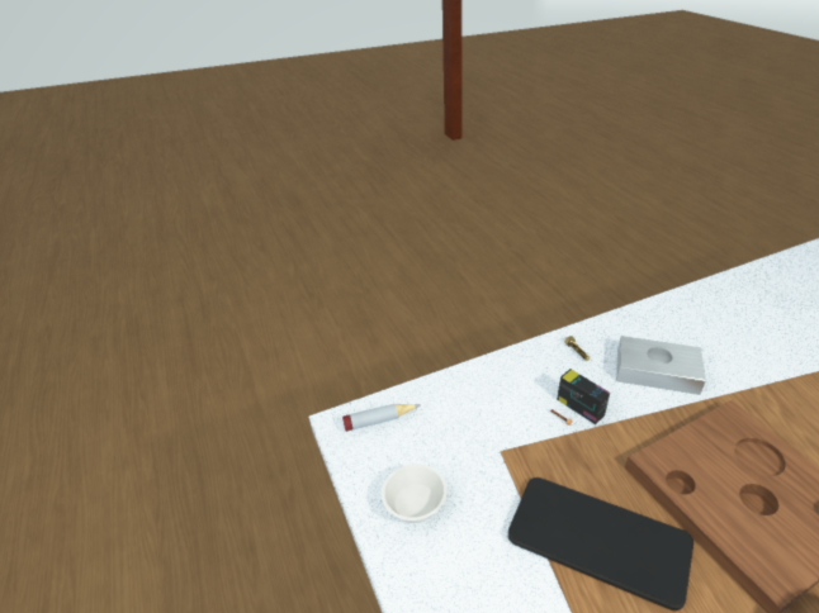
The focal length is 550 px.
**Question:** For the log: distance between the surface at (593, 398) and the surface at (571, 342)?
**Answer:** Around 0.126 metres

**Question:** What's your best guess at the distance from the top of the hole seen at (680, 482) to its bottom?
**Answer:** Around 0.013 metres

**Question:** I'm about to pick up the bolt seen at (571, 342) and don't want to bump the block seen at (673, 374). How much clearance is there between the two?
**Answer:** Around 0.033 metres

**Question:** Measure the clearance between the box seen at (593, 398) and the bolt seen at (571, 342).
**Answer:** Around 0.057 metres

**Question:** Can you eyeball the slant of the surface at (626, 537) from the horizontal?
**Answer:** Around 0°

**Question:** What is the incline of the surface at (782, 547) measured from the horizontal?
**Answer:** Around 0°

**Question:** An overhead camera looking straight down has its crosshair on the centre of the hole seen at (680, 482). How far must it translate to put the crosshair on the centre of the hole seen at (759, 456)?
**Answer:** Around 0.092 metres

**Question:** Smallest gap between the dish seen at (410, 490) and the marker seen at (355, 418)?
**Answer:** Around 0.074 metres

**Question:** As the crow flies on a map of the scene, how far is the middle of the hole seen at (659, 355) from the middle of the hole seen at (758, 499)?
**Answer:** Around 0.195 metres

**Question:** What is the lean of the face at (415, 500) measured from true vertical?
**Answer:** Around 90°

